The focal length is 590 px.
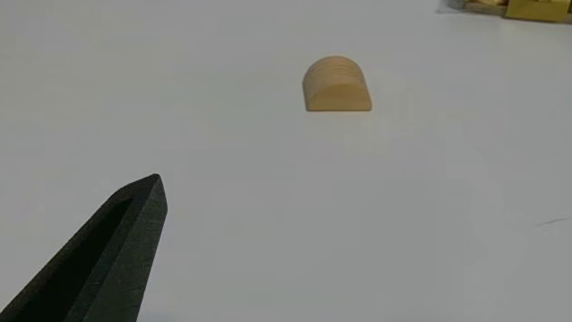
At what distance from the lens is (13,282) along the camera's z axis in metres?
0.24

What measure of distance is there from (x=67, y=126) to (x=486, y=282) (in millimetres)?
235

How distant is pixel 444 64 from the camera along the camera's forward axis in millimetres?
413

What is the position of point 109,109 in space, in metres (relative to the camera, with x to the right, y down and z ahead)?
(-0.100, -0.028, 0.350)

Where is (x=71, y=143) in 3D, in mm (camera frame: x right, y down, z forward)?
(-113, -8, 322)

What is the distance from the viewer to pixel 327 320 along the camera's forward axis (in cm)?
23.1

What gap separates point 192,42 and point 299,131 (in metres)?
0.13

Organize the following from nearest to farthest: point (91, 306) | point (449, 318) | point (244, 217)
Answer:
point (91, 306) < point (449, 318) < point (244, 217)

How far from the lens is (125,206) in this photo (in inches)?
4.87

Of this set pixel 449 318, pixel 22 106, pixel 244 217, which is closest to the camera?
pixel 449 318

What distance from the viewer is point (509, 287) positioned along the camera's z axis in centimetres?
24.8

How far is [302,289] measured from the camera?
24.4 cm

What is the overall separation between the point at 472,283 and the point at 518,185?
0.08 metres

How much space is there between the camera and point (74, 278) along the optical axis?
4.06 inches

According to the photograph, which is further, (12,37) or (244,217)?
(12,37)

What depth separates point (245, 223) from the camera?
10.89 inches

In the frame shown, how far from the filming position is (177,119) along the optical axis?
344 mm

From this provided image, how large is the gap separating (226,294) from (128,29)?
255mm

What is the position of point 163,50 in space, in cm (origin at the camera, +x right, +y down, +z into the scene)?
(-8.1, -7.3, 40.9)

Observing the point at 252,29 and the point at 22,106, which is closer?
the point at 22,106

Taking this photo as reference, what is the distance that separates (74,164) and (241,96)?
4.25 inches

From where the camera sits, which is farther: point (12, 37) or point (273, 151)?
point (12, 37)

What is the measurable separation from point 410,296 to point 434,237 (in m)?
0.04
